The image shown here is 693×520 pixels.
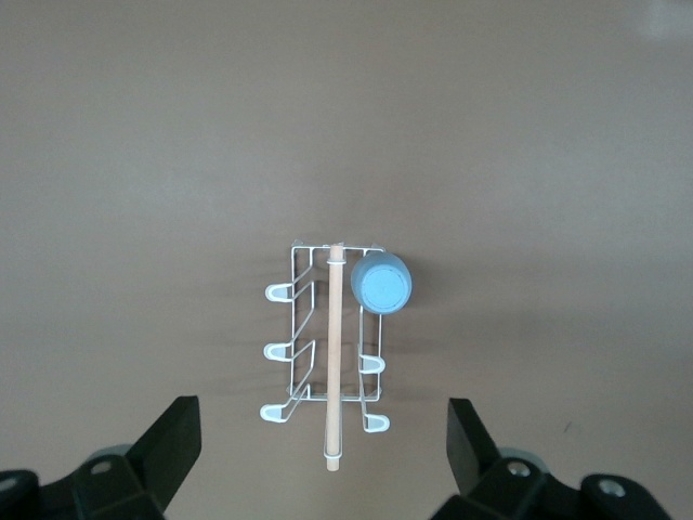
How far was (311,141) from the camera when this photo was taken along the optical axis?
1.954 ft

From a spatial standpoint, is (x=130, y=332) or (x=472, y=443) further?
(x=130, y=332)

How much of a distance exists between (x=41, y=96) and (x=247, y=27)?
0.306 meters

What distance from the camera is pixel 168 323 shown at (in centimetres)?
62.2

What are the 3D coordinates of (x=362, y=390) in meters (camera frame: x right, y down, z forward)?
(0.017, 0.176, 0.588)

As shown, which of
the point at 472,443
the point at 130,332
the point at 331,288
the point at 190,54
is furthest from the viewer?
the point at 130,332

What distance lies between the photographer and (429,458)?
0.648 metres

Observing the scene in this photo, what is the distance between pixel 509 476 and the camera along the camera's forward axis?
0.102 metres

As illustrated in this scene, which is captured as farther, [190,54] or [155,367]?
[155,367]

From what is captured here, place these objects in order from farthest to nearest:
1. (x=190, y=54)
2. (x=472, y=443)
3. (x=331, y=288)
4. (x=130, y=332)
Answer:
(x=130, y=332) → (x=190, y=54) → (x=331, y=288) → (x=472, y=443)

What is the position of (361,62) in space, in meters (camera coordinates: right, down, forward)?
(0.016, -0.283, 0.584)

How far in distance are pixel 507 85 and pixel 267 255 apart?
0.418 metres

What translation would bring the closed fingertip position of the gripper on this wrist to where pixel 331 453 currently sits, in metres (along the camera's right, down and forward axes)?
(-0.009, 0.144, 0.292)

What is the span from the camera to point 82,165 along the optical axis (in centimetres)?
59.6

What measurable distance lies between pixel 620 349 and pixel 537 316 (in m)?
0.140

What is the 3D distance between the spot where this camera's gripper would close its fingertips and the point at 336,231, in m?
0.459

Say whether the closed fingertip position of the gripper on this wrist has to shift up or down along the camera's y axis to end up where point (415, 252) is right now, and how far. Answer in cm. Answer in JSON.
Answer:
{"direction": "up", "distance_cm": 7.9}

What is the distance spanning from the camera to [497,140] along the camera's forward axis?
1.959ft

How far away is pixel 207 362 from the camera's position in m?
0.629

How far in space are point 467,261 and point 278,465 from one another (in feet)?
1.393

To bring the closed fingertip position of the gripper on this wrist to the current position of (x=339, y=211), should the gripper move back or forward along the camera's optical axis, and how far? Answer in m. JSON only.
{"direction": "forward", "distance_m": 0.442}

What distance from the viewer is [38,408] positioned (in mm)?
633

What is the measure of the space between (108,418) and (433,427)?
49.8cm

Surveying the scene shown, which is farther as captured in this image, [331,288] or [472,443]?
[331,288]

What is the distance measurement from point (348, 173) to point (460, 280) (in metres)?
0.226

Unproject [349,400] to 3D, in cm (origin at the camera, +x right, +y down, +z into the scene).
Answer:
(-0.1, 20.4, 63.1)

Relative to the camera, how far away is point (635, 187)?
60.6 centimetres
